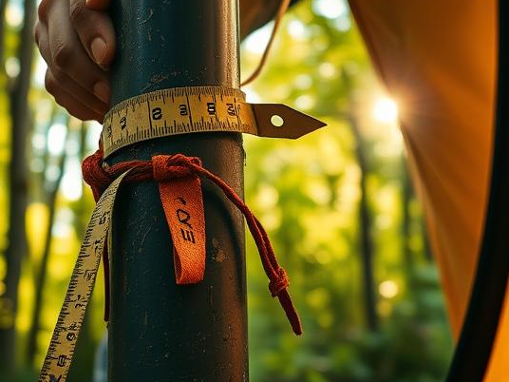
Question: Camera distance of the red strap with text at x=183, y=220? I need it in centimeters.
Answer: The red strap with text at x=183, y=220 sits about 54.2 centimeters away.

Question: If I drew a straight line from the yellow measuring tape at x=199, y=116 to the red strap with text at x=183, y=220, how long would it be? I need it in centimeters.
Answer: That's roughly 5.7 centimeters.

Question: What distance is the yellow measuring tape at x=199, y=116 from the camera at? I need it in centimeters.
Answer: Maybe 56.0 centimeters.

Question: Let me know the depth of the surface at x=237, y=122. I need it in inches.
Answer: Depth: 22.5 inches.

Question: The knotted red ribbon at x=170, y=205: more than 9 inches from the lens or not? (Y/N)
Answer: Y

